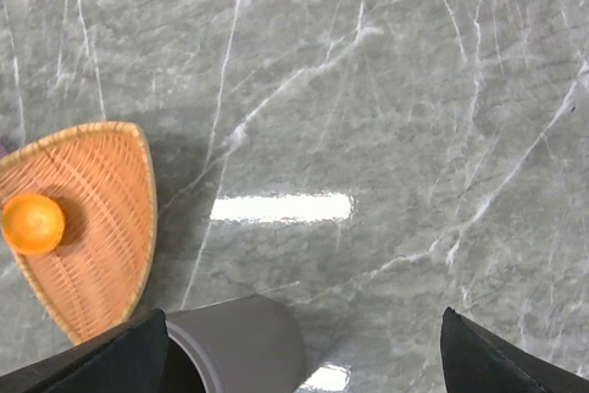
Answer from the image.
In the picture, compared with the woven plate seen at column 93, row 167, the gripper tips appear lower.
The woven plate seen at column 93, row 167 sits 40.3 cm from the gripper's fingertips.
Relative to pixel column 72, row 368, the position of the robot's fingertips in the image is higher.
